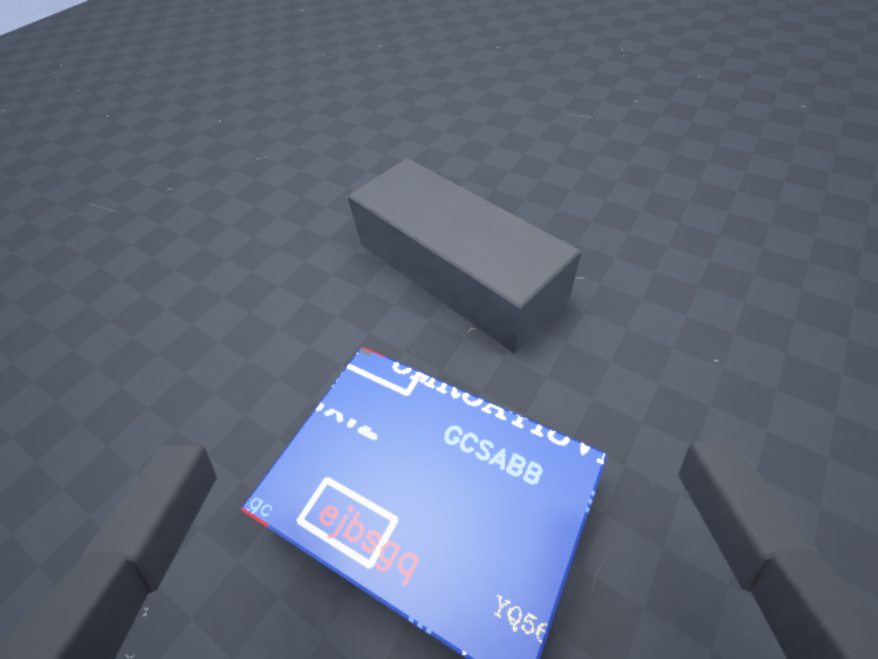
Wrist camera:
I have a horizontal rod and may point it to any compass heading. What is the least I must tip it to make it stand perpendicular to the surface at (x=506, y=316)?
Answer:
~0°
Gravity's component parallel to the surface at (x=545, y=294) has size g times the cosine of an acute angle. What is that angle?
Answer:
~1°
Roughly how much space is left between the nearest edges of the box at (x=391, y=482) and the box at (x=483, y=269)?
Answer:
~3.1 cm
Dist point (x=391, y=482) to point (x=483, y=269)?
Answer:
~7.6 cm
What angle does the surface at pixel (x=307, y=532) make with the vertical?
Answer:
~90°
